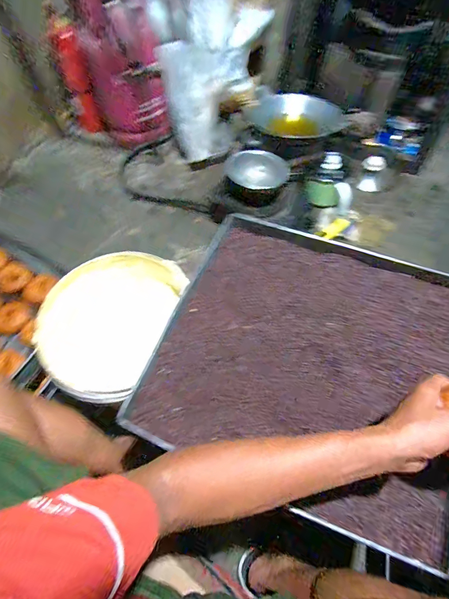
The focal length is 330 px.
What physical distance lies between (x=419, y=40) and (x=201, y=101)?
33.98 inches

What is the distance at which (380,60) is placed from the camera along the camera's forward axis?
131.1 cm

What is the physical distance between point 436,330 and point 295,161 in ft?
2.90

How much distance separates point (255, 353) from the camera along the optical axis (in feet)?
1.92

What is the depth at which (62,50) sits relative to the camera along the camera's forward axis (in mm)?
1133

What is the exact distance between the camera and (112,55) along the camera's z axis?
3.991 feet

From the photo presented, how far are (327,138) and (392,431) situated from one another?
1388mm

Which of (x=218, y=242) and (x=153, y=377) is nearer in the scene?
(x=153, y=377)

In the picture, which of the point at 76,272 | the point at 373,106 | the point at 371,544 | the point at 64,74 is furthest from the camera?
the point at 373,106

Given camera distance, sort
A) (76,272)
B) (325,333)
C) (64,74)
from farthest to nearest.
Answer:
(64,74), (76,272), (325,333)

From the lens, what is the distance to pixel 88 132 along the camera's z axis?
1.37 m

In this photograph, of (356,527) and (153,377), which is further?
(153,377)

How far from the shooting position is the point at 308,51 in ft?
4.37

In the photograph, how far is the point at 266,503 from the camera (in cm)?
35.0

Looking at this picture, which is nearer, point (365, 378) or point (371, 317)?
point (365, 378)

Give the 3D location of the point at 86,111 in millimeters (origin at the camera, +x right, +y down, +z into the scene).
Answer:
(-549, -750, 1316)

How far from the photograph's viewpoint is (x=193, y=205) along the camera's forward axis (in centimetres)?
129.9

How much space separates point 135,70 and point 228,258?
109.6 centimetres

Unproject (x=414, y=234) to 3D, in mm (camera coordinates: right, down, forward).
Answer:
(834, -286, 1446)

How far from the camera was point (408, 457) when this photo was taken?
1.101 feet

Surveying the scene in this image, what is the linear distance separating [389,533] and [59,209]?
133.2 centimetres

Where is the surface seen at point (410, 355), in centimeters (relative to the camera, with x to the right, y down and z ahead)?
(31.6, 9.4, 55.9)

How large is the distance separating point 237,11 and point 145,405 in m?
1.75
